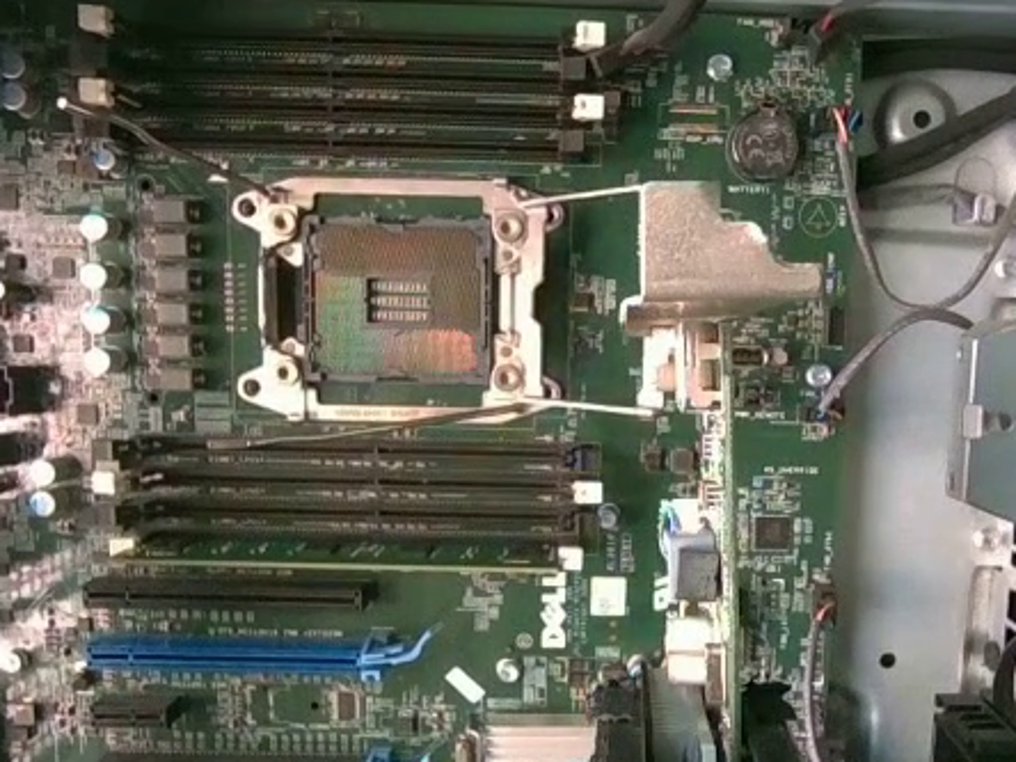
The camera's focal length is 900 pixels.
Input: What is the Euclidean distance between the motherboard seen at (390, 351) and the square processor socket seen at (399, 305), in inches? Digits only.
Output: 0.6
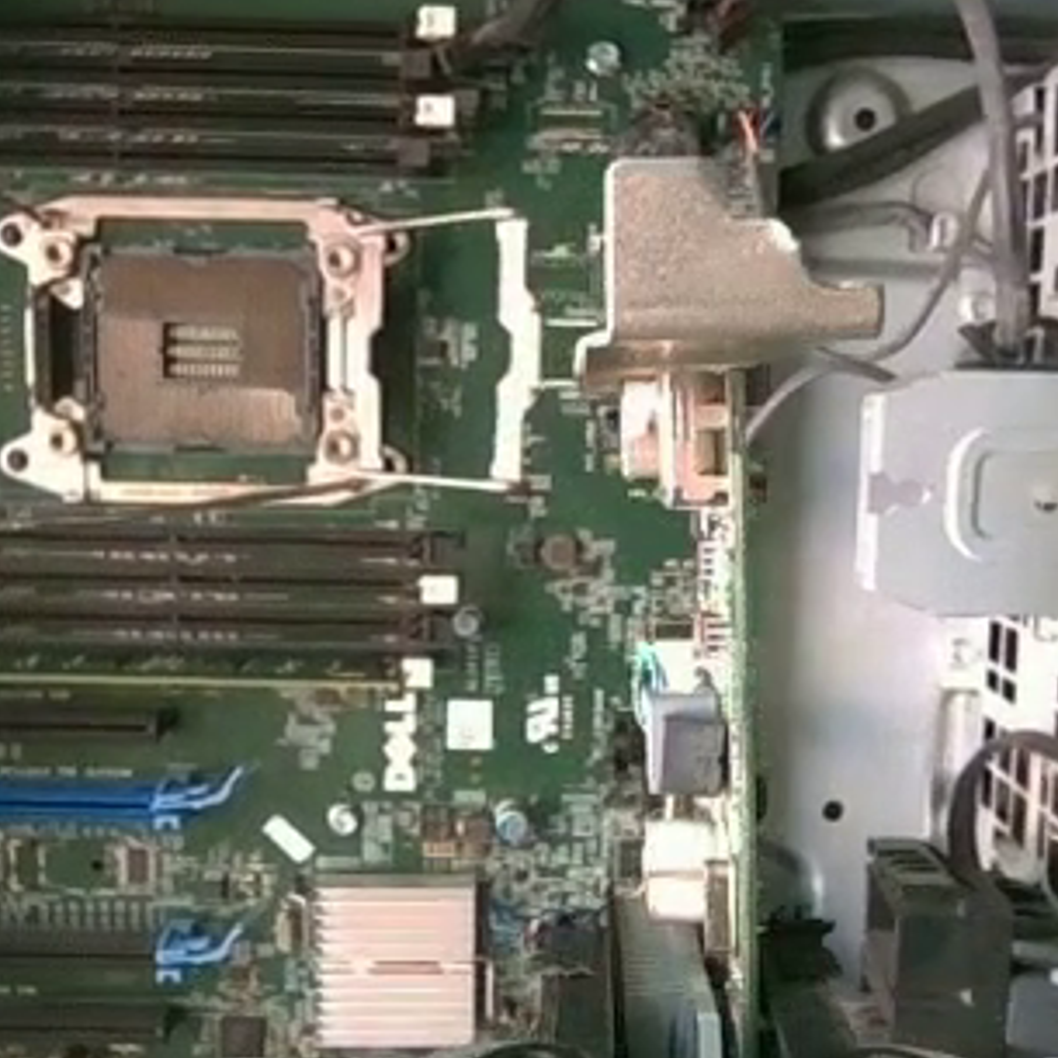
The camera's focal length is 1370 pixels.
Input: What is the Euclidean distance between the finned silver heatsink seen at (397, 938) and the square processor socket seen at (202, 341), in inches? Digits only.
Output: 6.3
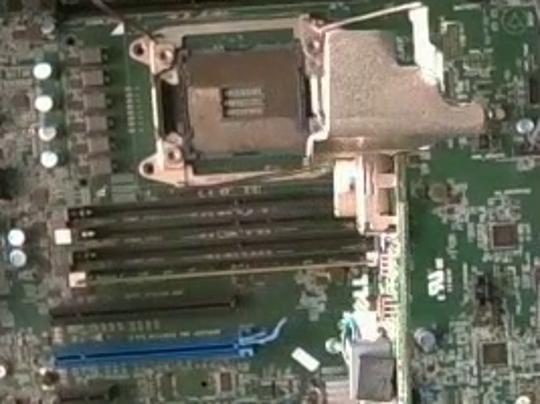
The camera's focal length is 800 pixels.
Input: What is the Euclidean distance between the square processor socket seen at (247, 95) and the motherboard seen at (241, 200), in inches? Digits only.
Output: 2.0
